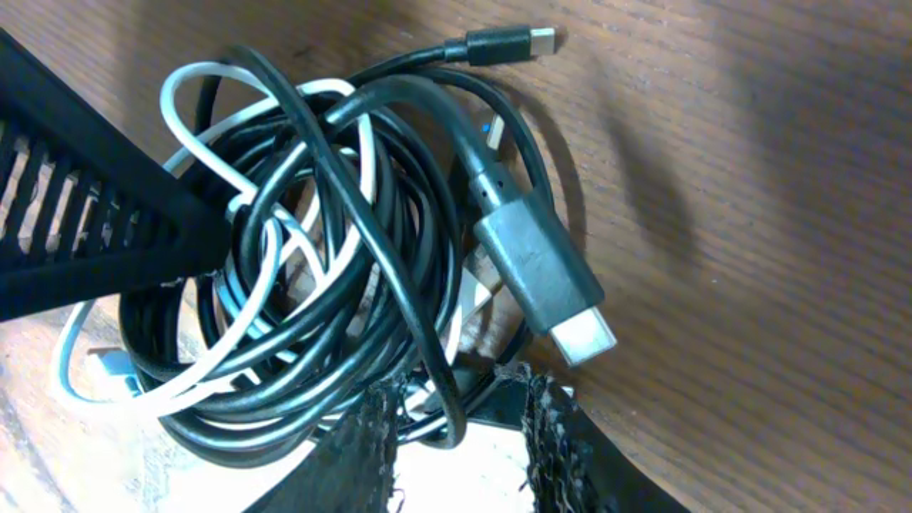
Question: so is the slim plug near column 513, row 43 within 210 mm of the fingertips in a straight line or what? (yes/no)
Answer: yes

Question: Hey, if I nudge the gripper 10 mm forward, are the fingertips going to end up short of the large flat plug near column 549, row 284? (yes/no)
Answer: yes

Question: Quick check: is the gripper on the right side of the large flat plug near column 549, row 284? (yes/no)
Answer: no

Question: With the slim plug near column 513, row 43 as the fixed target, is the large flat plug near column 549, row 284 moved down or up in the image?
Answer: up

